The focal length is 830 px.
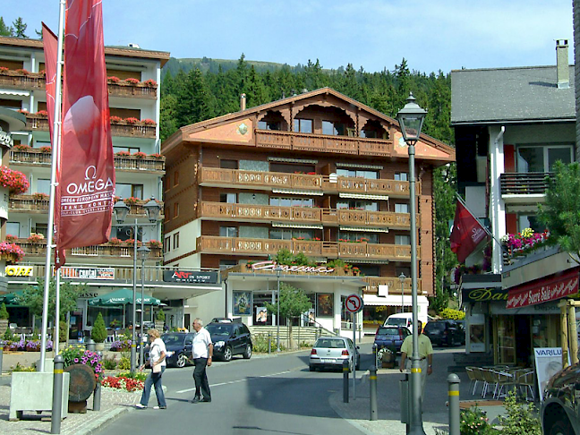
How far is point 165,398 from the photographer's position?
19.1 meters

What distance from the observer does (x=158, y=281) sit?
160 feet

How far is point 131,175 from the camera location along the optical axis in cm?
5466

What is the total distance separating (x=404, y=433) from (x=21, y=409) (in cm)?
645

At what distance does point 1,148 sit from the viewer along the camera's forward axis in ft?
102

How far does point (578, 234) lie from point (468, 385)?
1245 centimetres

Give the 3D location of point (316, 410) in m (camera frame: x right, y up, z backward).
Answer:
(0.59, -4.28, -18.48)

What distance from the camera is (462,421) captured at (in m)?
11.6

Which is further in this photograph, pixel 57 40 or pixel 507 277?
pixel 507 277

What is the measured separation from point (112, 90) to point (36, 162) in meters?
6.92

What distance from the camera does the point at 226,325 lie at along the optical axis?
37.2 metres

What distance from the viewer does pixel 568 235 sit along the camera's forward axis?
547 inches

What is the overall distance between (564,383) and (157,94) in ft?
158

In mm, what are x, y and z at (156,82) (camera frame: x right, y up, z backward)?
(-8921, 8980, -55500)

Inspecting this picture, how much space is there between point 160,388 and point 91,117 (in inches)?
234

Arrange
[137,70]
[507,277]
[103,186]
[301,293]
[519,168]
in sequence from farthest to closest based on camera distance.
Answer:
[137,70] → [301,293] → [519,168] → [507,277] → [103,186]

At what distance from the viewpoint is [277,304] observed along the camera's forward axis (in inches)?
1836

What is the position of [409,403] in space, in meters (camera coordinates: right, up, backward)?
(1.86, -2.90, -12.98)

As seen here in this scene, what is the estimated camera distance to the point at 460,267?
106 feet

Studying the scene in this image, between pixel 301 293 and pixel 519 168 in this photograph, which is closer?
pixel 519 168

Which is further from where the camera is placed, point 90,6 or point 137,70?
point 137,70

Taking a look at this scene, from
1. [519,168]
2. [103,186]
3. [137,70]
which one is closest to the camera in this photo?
[103,186]

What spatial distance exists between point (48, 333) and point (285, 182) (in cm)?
2298
